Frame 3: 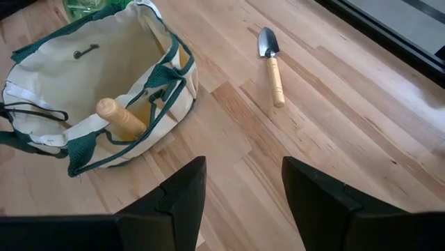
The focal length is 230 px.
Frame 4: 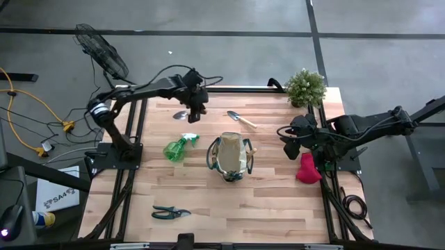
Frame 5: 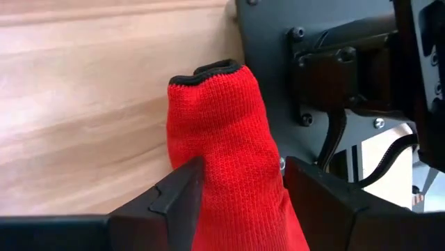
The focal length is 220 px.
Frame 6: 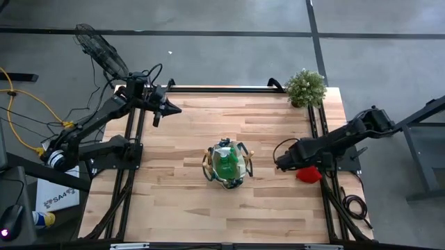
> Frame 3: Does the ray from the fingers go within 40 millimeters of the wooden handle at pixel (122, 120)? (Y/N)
N
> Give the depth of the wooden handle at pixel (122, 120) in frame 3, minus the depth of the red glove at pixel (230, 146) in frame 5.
84 millimeters
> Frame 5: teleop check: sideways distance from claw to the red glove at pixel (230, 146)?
9 millimeters to the left
